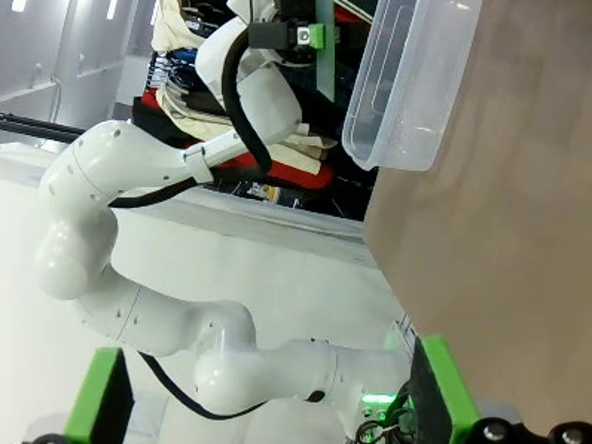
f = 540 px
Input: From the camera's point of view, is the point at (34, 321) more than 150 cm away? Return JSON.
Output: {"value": true}
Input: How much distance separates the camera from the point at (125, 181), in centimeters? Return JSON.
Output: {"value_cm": 70.9}
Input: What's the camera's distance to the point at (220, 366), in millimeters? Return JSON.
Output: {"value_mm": 879}
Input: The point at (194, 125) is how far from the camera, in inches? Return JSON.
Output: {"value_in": 77.8}
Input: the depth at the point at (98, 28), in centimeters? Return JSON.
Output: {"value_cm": 479.5}
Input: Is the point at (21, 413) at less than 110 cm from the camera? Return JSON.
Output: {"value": false}
